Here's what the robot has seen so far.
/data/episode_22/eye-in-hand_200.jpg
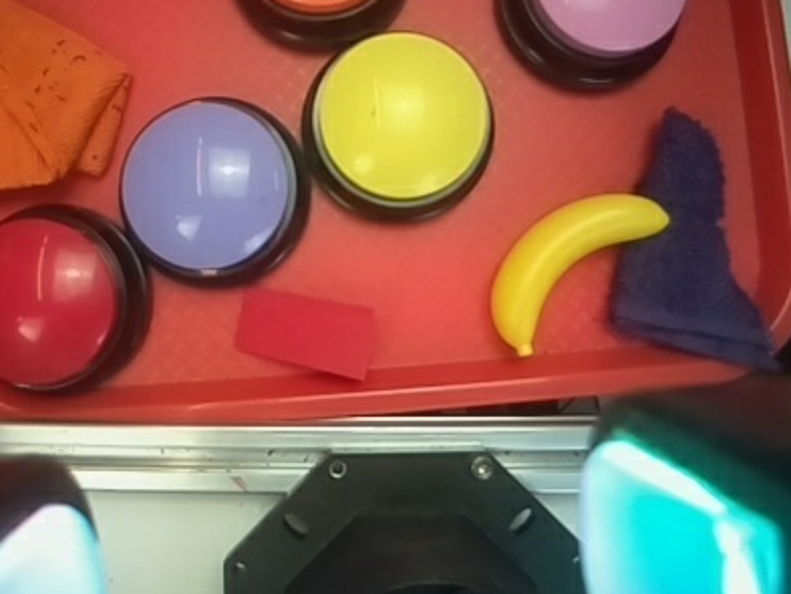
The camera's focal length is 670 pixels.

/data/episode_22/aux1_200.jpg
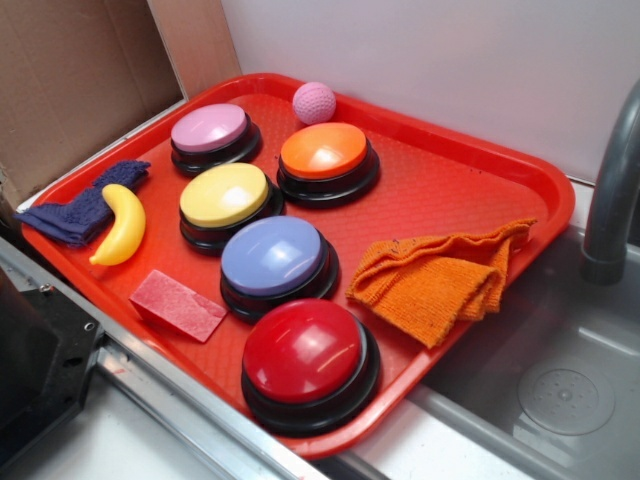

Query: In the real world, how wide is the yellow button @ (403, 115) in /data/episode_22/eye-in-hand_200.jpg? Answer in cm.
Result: 7.8
